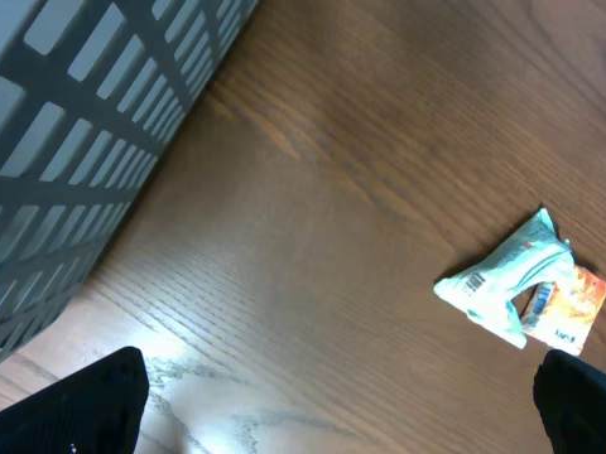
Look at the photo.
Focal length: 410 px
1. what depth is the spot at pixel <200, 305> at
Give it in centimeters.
34.6 centimeters
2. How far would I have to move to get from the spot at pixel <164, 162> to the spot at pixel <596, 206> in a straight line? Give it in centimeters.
39.8 centimeters
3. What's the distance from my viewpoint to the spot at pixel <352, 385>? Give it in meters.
0.356 meters
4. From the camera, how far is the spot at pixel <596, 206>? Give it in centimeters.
37.2 centimeters
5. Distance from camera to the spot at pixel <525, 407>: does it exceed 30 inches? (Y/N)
N
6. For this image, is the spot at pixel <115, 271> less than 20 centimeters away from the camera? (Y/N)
N
